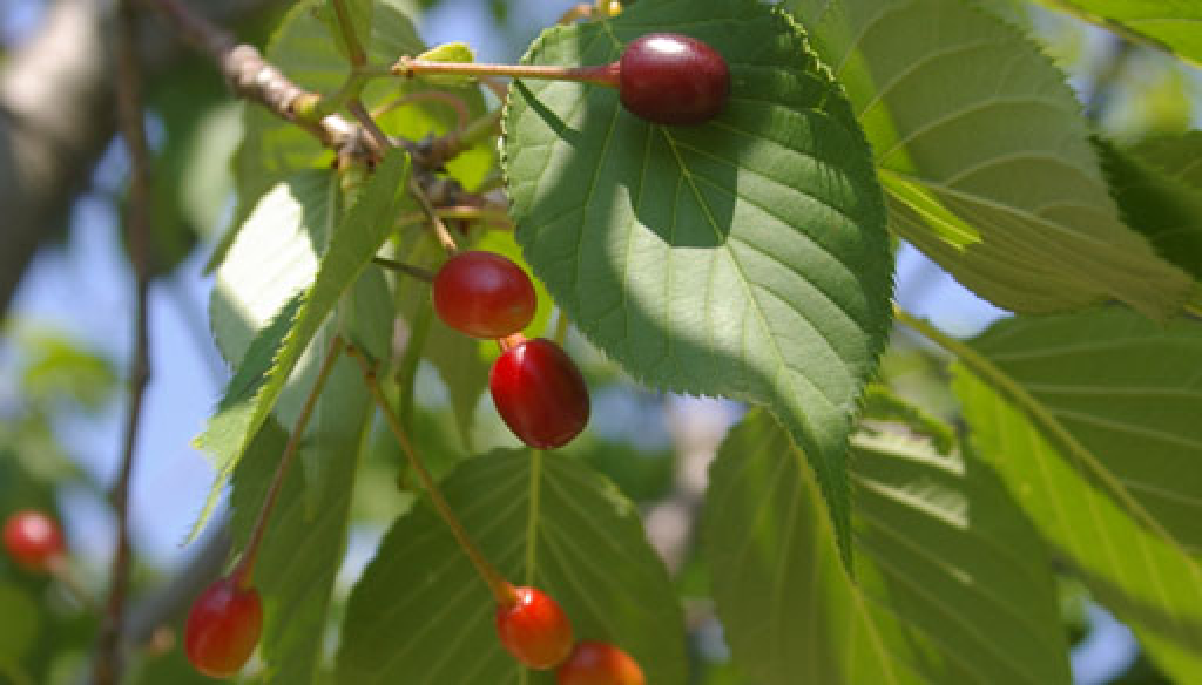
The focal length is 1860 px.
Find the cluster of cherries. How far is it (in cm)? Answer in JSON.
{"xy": [522, 362], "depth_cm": 18.8}
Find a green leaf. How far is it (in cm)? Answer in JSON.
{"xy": [296, 310], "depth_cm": 19.0}
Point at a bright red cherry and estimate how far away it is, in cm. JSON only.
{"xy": [541, 395], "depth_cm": 18.7}
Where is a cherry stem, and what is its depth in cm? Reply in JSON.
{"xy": [433, 489], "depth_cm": 21.6}
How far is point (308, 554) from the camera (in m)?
0.225
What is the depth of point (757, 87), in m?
0.181
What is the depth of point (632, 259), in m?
0.178
